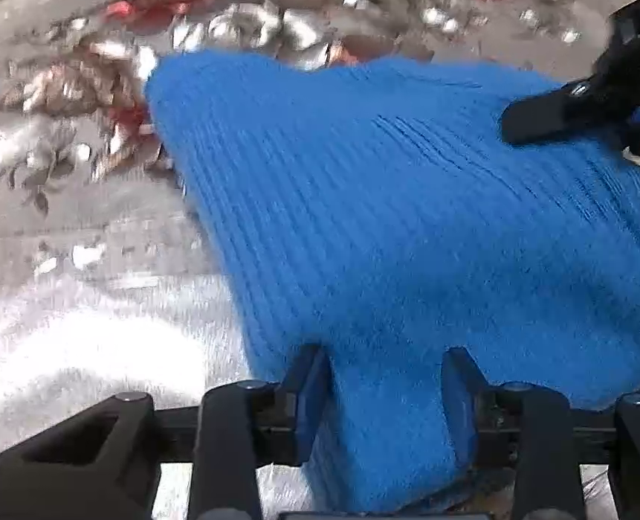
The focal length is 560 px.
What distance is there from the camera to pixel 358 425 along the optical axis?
161 mm

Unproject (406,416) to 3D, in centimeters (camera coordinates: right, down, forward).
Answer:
(2.5, 4.7, 16.1)

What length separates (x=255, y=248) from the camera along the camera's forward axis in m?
0.19

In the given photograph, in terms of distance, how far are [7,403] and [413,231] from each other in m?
0.17

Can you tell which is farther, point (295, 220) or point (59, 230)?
point (59, 230)

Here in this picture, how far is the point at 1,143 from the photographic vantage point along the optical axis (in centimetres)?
28.7

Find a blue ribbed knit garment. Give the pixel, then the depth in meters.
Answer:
(412, 198), 0.185 meters

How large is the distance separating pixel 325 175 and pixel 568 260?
0.09 metres

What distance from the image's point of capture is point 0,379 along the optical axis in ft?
0.65

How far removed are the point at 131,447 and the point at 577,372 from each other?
141 millimetres

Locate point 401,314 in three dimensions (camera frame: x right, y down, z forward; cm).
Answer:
(2.5, 1.7, 17.0)

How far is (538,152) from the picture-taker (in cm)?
18.8

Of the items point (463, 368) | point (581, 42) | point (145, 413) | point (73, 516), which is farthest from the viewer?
point (581, 42)

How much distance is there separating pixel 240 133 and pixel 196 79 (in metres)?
0.06

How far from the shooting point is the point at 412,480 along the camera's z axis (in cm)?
15.2

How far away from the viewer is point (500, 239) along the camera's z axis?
17.1cm

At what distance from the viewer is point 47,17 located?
1.283 ft

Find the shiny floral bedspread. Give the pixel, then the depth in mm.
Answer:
(10, 159), 278 mm

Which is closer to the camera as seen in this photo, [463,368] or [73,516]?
[73,516]
